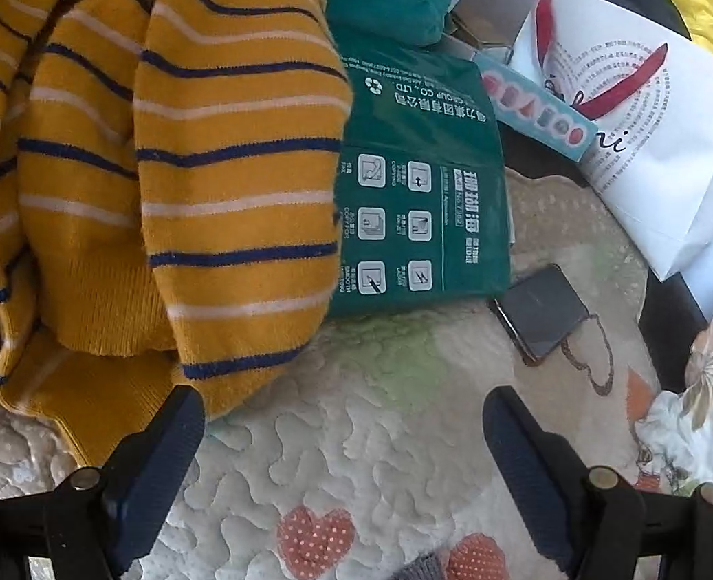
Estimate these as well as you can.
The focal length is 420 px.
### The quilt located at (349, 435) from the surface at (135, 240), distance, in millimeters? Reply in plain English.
~159 mm

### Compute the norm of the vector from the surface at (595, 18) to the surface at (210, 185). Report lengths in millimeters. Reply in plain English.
My estimate is 463 mm.

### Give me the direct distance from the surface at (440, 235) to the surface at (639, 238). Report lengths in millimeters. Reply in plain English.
The distance is about 409 mm.

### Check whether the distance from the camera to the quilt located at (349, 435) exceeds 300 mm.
no

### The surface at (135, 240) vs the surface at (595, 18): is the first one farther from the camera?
no

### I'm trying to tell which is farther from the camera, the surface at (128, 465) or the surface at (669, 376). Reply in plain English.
The surface at (669, 376) is more distant.

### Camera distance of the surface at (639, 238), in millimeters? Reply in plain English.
I'd estimate 507 mm.

